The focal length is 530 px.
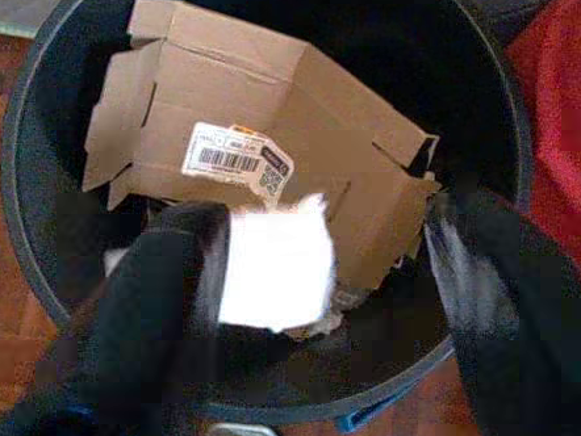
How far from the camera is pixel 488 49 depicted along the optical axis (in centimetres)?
30.3

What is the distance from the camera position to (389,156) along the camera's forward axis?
0.360 metres

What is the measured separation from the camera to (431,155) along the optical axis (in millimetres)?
391

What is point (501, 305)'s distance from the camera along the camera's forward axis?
0.069 meters

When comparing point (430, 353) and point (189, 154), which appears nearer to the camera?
point (430, 353)

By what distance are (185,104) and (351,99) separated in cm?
13.0

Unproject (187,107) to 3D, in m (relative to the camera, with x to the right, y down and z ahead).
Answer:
(-0.081, -0.087, 0.411)

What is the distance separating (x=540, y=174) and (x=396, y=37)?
0.136m

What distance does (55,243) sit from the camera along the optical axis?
12.05 inches

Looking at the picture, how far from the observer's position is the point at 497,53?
301mm

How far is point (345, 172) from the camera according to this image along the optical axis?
391 millimetres

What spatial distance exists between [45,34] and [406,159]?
0.231m

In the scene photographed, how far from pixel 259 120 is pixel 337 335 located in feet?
0.599

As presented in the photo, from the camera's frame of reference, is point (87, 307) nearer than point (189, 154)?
Yes

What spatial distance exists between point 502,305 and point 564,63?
0.256m

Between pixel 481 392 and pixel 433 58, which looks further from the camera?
pixel 433 58

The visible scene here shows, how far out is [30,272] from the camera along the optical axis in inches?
10.96

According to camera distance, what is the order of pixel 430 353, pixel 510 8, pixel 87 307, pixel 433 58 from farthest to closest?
1. pixel 510 8
2. pixel 433 58
3. pixel 430 353
4. pixel 87 307

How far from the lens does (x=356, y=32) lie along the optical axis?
1.251 ft

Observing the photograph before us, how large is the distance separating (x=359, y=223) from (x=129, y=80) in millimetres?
188

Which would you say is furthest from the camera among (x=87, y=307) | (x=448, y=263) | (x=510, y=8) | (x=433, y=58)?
(x=510, y=8)

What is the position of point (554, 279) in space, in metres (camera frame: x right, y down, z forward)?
(0.033, 0.008, 0.065)

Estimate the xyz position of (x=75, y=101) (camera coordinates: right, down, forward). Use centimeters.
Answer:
(-13.7, -7.4, 33.7)
